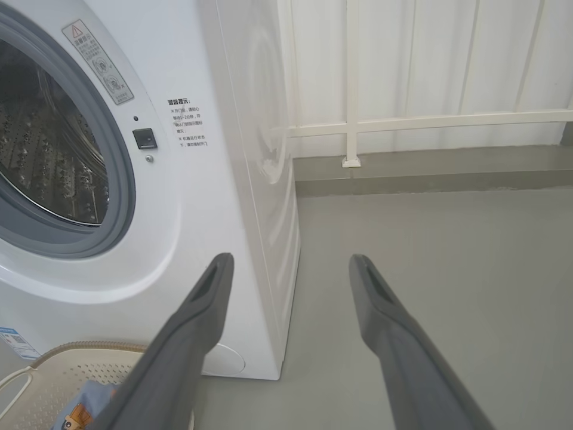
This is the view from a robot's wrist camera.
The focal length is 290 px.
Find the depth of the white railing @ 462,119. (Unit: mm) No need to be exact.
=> 1096 millimeters.
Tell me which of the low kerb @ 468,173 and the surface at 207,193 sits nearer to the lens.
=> The surface at 207,193.
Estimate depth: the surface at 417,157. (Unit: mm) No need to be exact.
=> 1237 millimeters.
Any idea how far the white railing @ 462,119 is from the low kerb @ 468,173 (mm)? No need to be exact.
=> 204 millimeters.
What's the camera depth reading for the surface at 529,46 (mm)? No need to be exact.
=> 978 millimeters.
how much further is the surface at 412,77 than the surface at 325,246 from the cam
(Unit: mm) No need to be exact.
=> 194 millimeters.
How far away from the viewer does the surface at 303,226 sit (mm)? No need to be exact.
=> 1001 millimeters.
